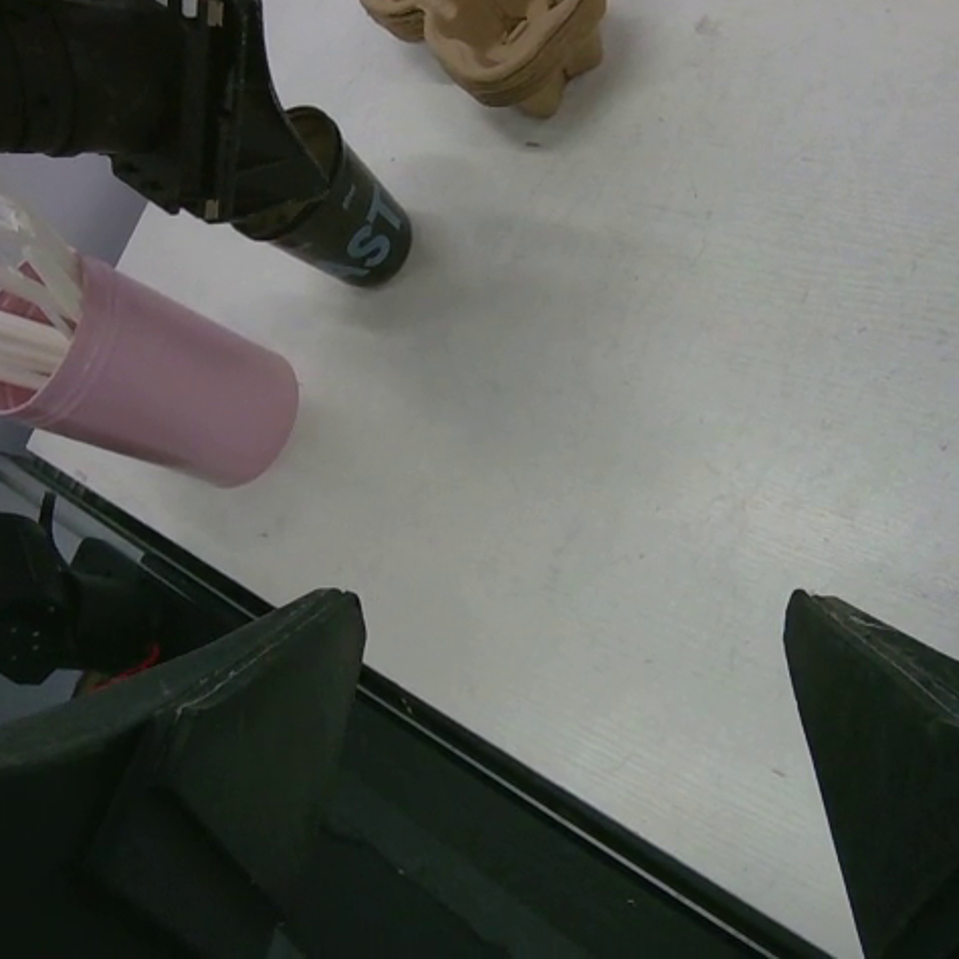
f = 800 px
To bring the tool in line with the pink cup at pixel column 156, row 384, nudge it left.
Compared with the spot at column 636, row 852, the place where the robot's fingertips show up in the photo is higher.
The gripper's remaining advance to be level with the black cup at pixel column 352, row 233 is 35 cm.
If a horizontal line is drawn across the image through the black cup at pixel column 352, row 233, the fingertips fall below it.
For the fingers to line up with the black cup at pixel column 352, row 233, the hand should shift 14 cm left.
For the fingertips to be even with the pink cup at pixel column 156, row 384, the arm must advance 26 cm.
